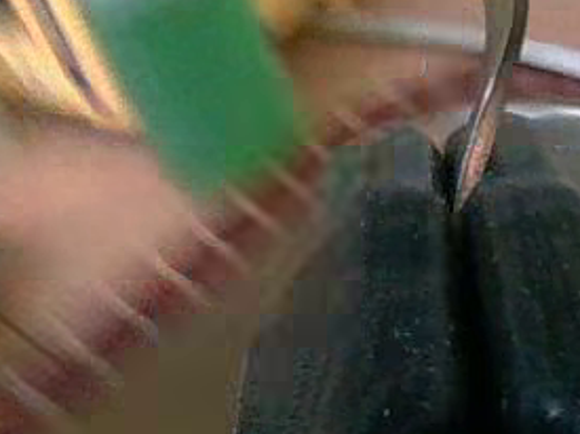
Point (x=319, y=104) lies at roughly 14 in from the camera.
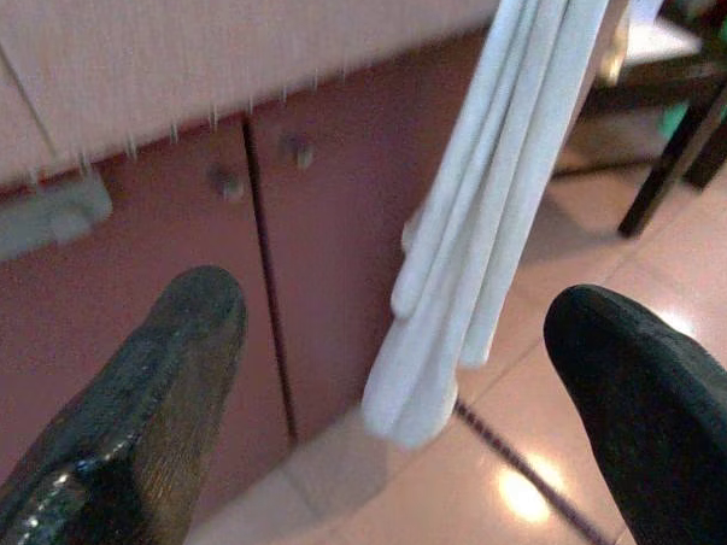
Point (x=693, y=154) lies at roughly 36 in from the camera.
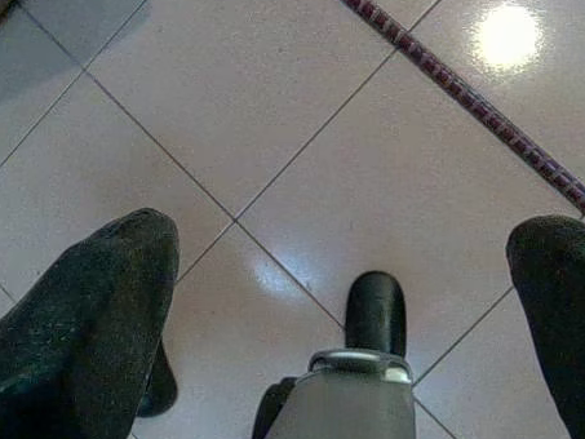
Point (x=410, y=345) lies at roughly 24 in from the camera.
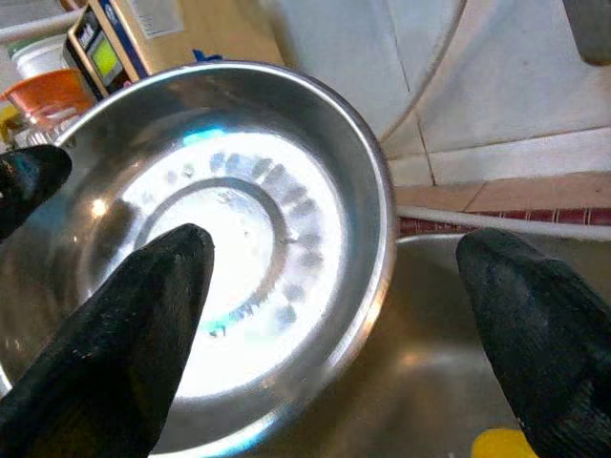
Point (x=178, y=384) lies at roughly 3 in from the camera.
